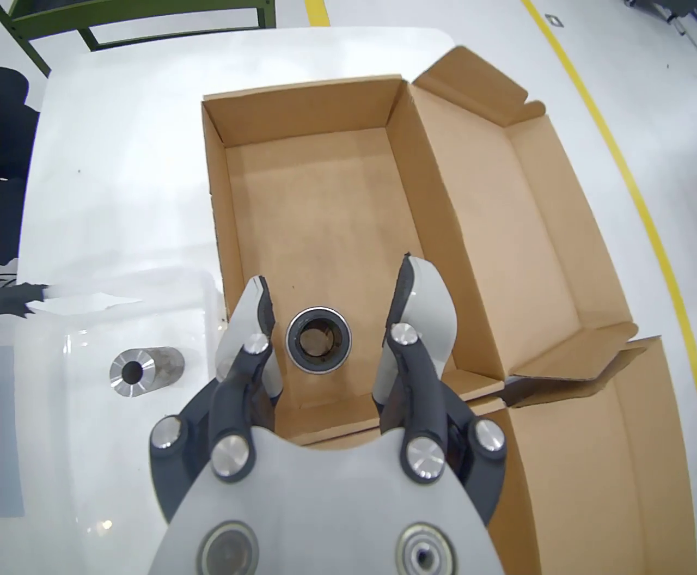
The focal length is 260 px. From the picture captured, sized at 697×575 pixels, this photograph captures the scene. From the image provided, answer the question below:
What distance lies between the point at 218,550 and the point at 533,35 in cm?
214.6

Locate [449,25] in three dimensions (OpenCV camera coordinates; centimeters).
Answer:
(56.1, -127.4, 123.6)

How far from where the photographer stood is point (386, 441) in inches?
2.41

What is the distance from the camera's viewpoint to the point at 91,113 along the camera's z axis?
0.998 feet

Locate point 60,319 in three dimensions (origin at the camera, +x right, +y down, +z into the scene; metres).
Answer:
(-0.278, 0.044, 0.243)

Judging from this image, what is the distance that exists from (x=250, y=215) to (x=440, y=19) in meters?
1.688

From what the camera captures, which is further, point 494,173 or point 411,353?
point 494,173

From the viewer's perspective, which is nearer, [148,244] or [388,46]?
[148,244]

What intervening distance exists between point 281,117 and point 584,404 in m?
0.432

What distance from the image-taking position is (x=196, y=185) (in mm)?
294

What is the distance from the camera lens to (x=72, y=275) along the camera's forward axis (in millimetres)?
263

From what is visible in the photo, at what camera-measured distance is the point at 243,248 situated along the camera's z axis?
0.278m

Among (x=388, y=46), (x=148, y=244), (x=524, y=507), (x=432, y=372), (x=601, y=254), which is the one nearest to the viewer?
(x=432, y=372)

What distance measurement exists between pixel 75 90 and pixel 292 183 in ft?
1.063

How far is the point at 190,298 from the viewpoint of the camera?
259 mm

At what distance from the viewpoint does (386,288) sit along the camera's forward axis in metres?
0.281

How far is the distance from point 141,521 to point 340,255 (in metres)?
0.317

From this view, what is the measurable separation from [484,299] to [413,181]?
14.9 centimetres

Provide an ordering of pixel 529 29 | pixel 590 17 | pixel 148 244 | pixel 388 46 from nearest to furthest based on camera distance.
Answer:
pixel 148 244 < pixel 388 46 < pixel 529 29 < pixel 590 17

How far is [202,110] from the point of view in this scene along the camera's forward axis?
0.796 feet

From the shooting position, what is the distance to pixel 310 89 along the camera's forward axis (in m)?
0.257

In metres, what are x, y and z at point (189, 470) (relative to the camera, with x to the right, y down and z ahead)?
(-0.037, 0.048, 0.061)

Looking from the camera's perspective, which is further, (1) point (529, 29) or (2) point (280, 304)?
(1) point (529, 29)
